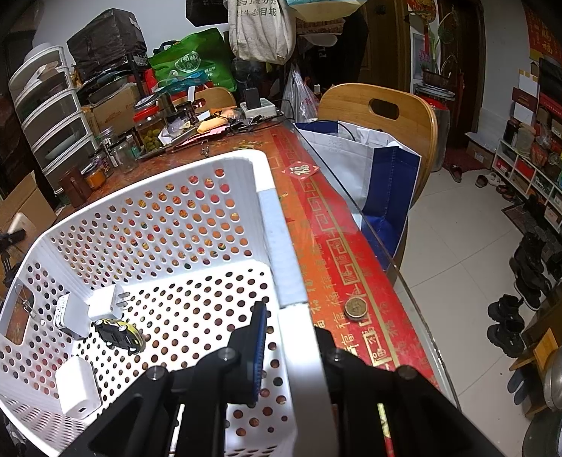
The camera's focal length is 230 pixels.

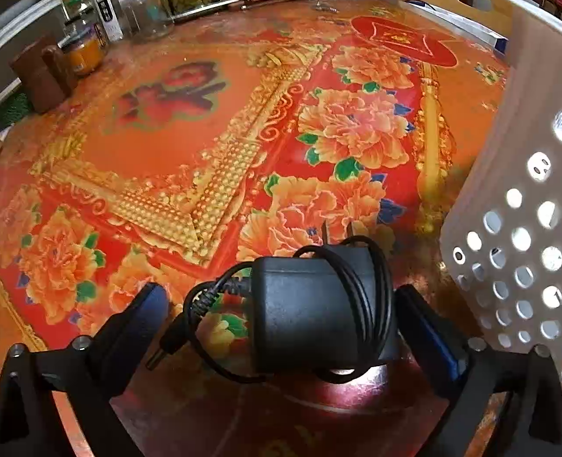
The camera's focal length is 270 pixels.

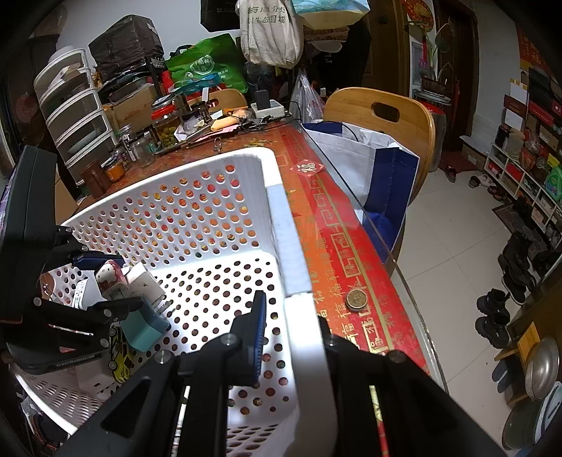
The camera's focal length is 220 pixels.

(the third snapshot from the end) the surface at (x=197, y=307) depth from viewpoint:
8.3 inches
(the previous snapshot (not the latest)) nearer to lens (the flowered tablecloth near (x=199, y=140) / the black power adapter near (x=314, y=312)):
the black power adapter
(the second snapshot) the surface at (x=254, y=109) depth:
8.1 inches
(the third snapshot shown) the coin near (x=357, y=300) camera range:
7.8 inches
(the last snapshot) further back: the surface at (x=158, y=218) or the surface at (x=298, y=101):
the surface at (x=298, y=101)
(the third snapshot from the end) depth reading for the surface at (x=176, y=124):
24.8 inches
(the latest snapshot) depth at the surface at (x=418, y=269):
41.3 inches
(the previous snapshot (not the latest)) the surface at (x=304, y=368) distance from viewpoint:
3.4 inches
